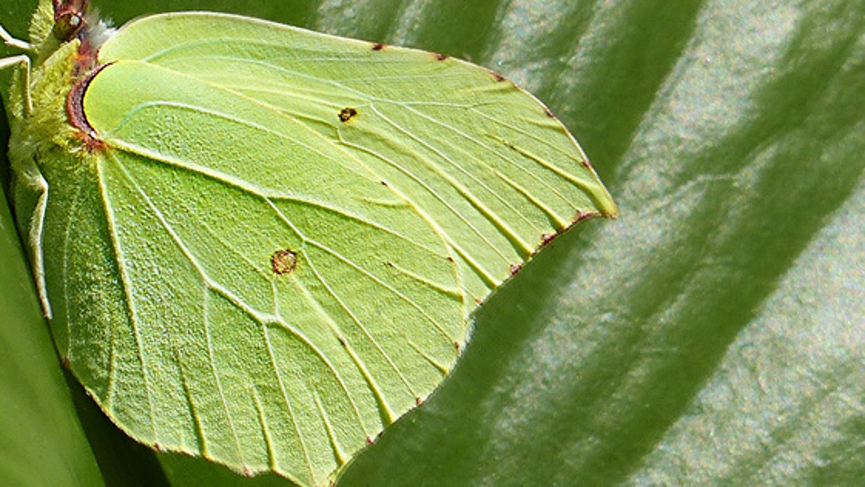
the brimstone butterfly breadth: 1.3 inches
